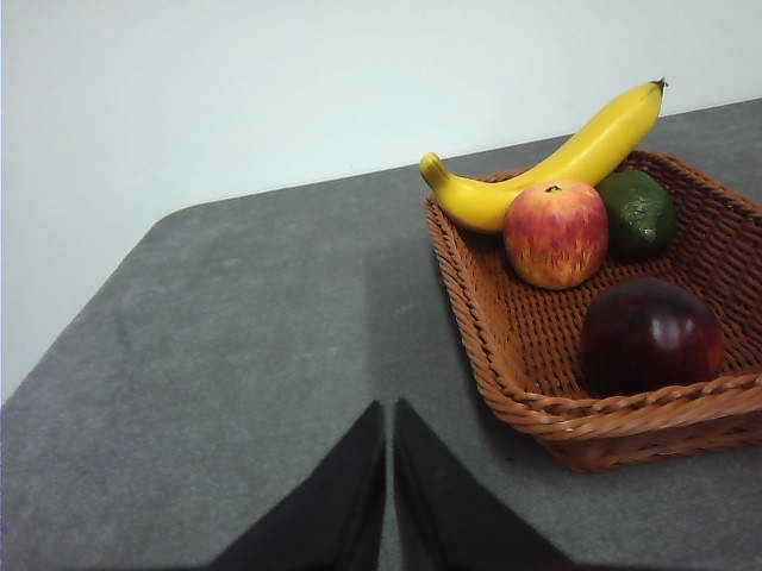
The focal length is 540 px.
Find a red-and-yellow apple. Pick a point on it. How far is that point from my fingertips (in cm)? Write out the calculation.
Where the fingertips would meet: at (394, 415), depth ≈ 12.3 cm
Red-and-yellow apple: at (556, 233), depth ≈ 34.7 cm
Ahead = object depth − fingertip depth = 34.7 − 12.3 = 22.4 cm
Right of the fingertips ≈ 10.6 cm
Down from the fingertips ≈ -6.3 cm
Straight-line distance = √(ahead² + right² + down²) = √(22.4² + 10.6² + (-6.3)²) = 25.6 cm
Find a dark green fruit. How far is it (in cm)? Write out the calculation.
Location: (637, 213)
Opposite edges: (630, 169), (649, 258)
Size in pixels = √((649 − 630)² + (258 − 169)²) = 91 px
Physical size ≈ 6.8 cm
Depth = focal length × physical size ÷ size in pixels = 540 × 6.8 ÷ 91 = 40.4 cm
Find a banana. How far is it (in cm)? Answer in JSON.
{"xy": [560, 161], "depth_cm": 41.4}
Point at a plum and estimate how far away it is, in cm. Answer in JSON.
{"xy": [651, 337], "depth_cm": 24.7}
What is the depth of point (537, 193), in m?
0.364
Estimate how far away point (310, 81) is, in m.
0.677
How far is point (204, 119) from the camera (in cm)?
68.7
